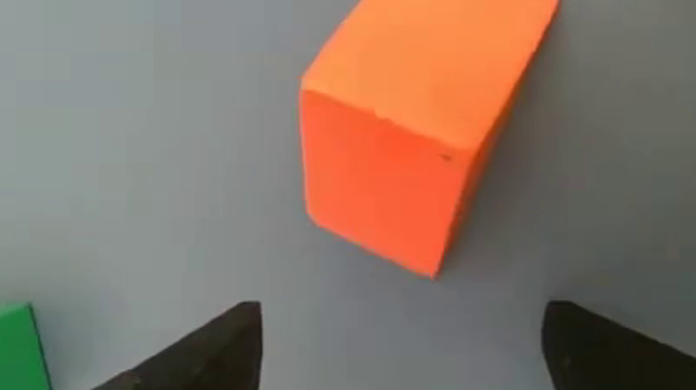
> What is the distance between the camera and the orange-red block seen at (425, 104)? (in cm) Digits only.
8.5
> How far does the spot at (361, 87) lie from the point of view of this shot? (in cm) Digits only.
8.7
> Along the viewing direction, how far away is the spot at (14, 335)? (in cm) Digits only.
15.1
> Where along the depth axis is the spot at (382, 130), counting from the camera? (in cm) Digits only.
8.6
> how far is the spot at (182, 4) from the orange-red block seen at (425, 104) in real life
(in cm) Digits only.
7.0
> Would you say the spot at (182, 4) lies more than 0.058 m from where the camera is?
Yes.
